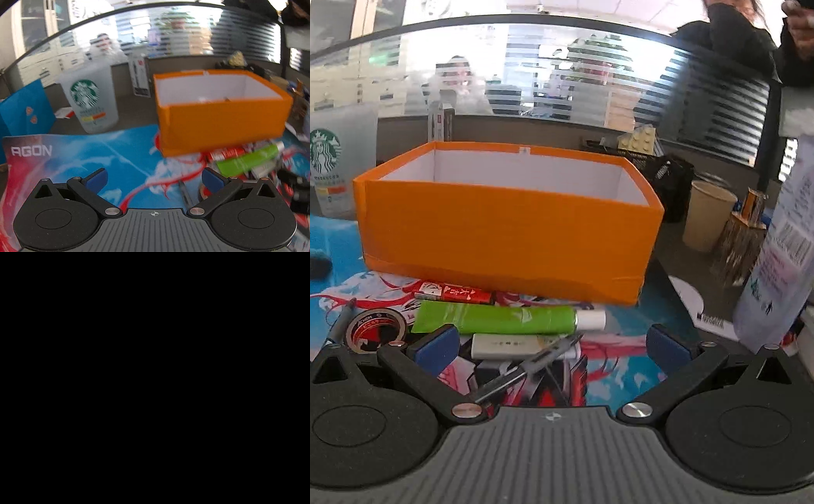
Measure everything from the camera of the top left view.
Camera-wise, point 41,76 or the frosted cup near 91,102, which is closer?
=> the frosted cup near 91,102
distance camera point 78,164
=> about 10.9 inches
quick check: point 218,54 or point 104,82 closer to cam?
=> point 104,82
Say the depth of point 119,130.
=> about 14.2 inches
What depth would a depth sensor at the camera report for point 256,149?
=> about 9.0 inches
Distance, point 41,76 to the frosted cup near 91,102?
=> about 18.8 inches
